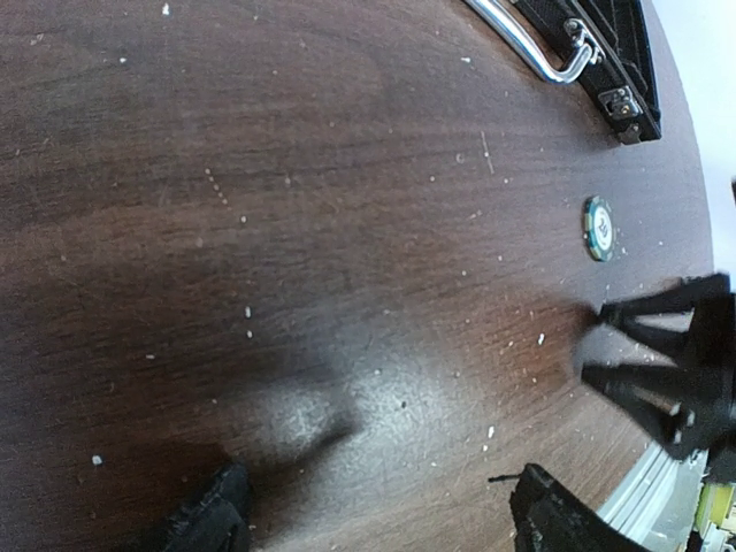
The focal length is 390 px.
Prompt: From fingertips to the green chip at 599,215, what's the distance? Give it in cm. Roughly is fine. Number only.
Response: 20

